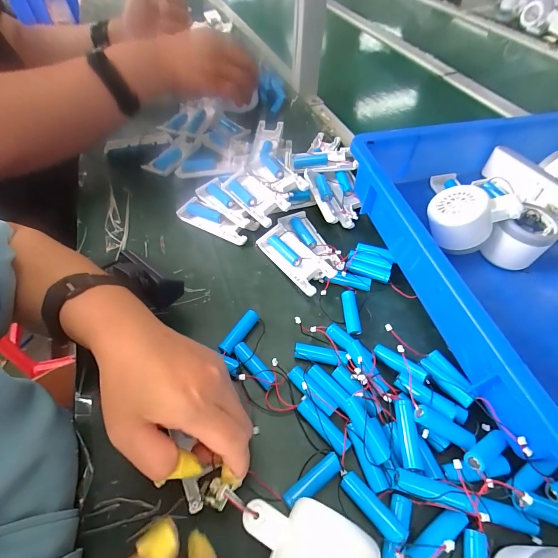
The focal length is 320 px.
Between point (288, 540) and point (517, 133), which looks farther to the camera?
point (517, 133)

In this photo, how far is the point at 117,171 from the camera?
0.469 m

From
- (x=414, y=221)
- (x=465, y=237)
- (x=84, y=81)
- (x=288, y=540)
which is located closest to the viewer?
(x=288, y=540)

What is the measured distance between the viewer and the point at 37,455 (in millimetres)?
215

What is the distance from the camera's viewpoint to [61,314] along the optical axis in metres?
0.246

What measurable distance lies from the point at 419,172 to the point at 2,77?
52.7 cm

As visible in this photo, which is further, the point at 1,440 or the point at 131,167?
the point at 131,167

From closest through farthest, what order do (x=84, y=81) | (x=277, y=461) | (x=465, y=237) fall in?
(x=277, y=461) < (x=465, y=237) < (x=84, y=81)

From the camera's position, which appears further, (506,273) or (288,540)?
(506,273)

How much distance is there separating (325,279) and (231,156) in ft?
0.833

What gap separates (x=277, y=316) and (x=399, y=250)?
16.7 cm

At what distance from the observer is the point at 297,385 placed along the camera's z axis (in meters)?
0.291

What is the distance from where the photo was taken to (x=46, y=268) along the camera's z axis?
0.286m

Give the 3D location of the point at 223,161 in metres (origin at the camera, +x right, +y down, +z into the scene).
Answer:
(-0.082, -0.173, 0.471)

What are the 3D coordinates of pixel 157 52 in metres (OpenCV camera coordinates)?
(-0.175, -0.325, 0.461)

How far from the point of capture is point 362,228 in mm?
407

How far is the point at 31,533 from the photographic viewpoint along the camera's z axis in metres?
0.193

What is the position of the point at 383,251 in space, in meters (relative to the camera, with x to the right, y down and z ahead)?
(0.123, -0.033, 0.379)

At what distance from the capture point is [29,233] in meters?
0.308

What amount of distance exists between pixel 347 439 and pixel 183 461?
0.129 meters

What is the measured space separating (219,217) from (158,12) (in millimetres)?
498

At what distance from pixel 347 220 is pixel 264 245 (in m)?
0.111

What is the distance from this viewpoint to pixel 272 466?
25.6 centimetres
